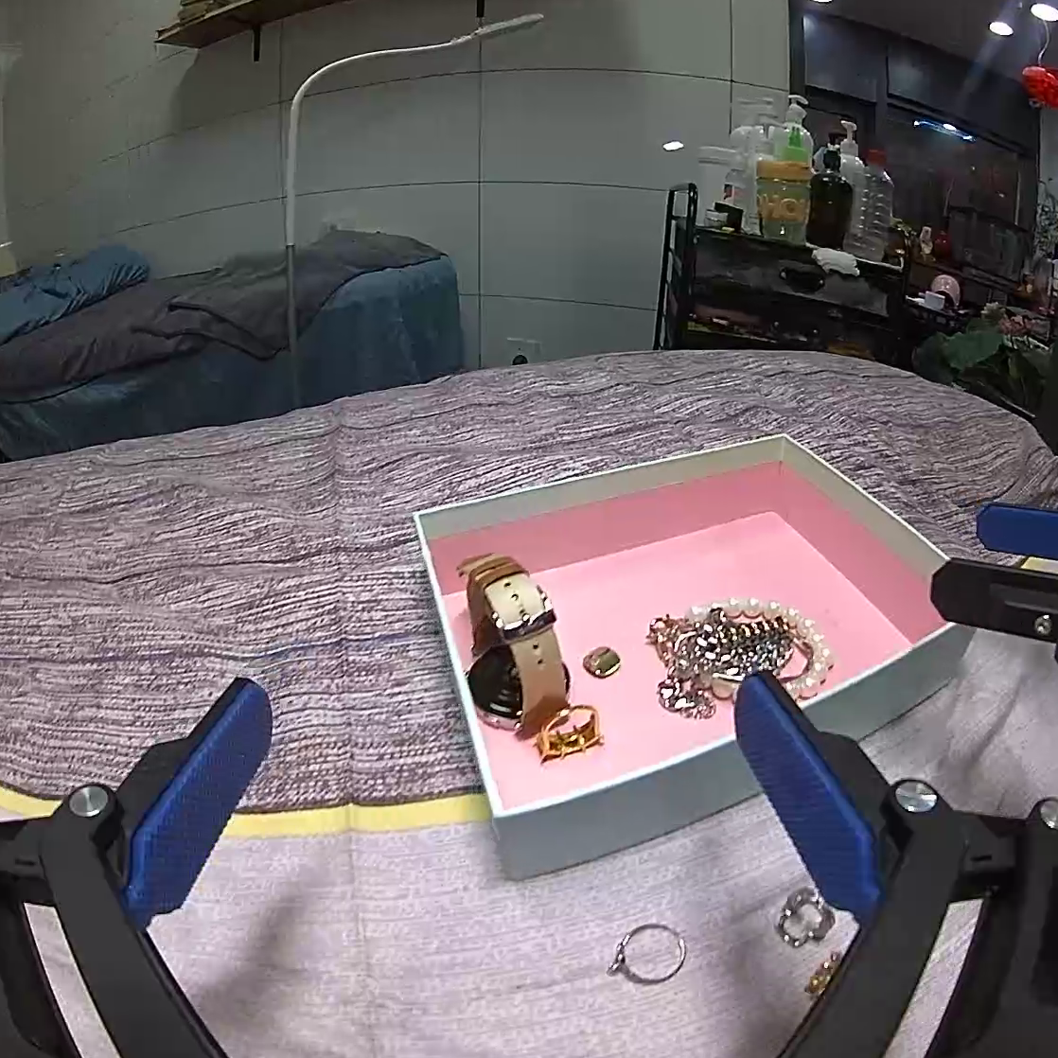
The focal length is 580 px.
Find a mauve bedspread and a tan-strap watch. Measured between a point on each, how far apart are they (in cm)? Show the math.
Mauve bedspread: at (15, 629), depth ≈ 24.5 cm
Tan-strap watch: at (509, 608), depth ≈ 19.0 cm
Gap in the image plane ≈ 29.2 cm
Depth gap = 24.5 − 19.0 = 5.5 cm
Straight-line distance = √(gap in the image plane² + depth gap²) = √(29.2² + 5.5²) = 29.7 cm
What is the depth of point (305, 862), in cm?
16.3
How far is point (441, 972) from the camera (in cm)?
13.0
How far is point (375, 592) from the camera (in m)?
0.277
